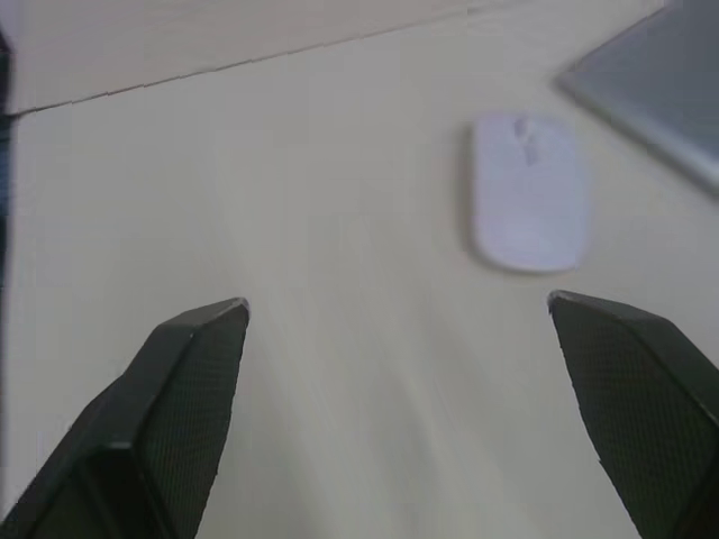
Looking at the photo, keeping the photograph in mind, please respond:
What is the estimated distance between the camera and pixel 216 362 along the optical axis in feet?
0.258

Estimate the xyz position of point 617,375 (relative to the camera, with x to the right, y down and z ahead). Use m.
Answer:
(0.043, 0.018, 0.074)

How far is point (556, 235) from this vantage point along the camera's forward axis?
0.216m

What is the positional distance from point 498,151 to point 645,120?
10.1cm

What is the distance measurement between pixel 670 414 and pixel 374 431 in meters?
0.131

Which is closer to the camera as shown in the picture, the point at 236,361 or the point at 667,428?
the point at 667,428

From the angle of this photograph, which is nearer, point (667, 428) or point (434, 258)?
point (667, 428)

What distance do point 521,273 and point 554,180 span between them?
0.059 m

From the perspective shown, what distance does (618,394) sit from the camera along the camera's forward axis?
74mm

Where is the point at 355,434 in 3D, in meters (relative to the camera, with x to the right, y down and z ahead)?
(-0.002, 0.067, 0.178)

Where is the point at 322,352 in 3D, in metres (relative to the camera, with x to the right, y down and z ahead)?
(-0.016, 0.038, 0.197)

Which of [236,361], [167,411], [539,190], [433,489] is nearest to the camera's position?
[167,411]

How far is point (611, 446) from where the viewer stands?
0.250 feet

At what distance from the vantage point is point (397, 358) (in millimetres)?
194

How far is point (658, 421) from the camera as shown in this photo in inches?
2.51

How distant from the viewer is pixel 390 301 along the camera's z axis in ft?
0.684

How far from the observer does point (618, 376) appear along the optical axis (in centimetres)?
7.4

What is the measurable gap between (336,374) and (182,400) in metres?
0.131

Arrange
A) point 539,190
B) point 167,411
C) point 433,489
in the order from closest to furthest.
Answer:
point 167,411 < point 433,489 < point 539,190

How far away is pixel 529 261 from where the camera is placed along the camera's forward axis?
212 millimetres

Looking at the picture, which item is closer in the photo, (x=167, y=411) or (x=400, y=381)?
(x=167, y=411)

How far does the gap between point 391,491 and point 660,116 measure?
26.5 centimetres

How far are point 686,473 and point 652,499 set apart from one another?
10mm
